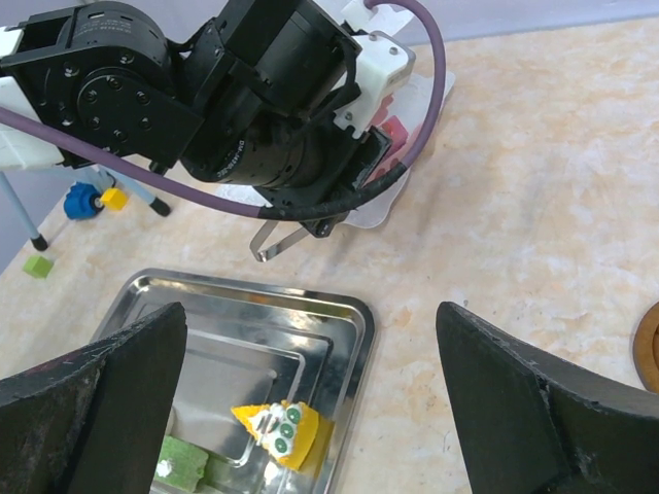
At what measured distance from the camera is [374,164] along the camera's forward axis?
352 millimetres

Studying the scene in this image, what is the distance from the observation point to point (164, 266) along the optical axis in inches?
22.65

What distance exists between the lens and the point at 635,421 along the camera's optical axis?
0.188 ft

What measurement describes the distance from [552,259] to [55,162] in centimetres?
37.9

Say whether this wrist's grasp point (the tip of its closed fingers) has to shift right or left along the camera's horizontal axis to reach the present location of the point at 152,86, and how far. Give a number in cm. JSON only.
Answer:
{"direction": "left", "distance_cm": 8.0}

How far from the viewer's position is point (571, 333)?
0.350 m

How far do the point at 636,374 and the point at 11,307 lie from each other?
77.1 centimetres

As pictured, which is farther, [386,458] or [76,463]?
[386,458]

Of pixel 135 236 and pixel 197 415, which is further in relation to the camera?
pixel 135 236

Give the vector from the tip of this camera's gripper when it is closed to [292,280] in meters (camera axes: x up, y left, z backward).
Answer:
(-0.015, 0.034, -0.335)

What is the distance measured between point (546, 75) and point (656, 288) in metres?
0.292

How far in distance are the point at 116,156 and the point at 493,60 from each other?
20.10 inches

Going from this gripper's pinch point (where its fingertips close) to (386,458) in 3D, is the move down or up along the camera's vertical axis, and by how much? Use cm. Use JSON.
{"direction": "down", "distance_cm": 14.4}

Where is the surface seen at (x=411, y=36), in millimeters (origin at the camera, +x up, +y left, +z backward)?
(312, -121, -662)

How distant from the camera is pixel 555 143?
0.463 metres

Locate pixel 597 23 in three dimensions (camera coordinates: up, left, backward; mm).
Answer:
(276, -330, -549)

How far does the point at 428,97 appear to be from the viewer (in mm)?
551

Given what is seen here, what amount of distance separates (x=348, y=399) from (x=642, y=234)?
0.933 feet

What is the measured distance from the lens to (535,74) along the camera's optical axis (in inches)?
20.89

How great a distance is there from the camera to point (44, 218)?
818 mm

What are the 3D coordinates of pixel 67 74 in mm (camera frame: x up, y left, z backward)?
(79, 120, -200)

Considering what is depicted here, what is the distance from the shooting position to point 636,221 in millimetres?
383

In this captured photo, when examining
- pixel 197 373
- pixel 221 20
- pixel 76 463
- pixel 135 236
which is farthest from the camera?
pixel 135 236

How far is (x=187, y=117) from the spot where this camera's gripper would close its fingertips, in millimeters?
134

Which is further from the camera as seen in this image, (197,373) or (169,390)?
(197,373)

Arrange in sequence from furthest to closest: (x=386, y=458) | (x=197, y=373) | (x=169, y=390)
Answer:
(x=197, y=373) → (x=386, y=458) → (x=169, y=390)

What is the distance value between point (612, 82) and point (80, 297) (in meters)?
0.703
